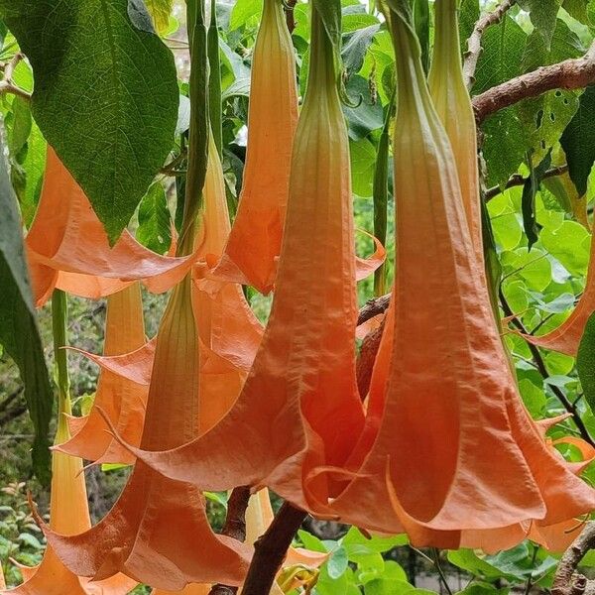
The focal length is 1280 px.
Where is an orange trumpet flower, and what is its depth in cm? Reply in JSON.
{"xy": [114, 388], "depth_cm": 86.3}
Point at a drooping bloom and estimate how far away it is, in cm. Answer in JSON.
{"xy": [154, 499], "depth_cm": 68.5}
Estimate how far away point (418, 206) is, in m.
0.62
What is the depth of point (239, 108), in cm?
122.4
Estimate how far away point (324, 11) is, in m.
0.64
